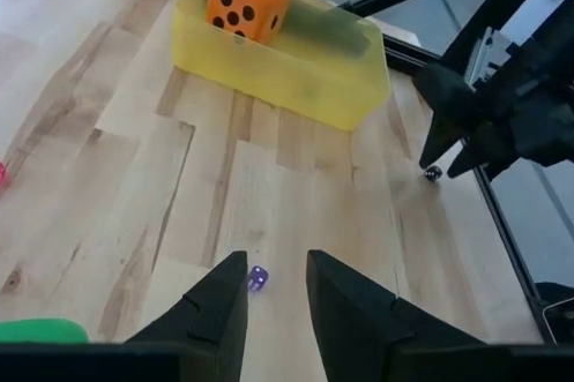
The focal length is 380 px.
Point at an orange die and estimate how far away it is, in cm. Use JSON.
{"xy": [246, 9], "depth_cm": 44.8}
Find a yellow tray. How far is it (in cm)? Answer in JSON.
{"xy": [315, 73], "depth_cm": 40.2}
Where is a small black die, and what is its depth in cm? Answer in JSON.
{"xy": [433, 172], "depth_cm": 44.9}
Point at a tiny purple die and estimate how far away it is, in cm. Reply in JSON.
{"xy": [259, 275], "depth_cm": 28.5}
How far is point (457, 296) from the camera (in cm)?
34.9
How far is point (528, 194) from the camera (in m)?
2.05
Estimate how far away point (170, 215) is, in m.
0.31
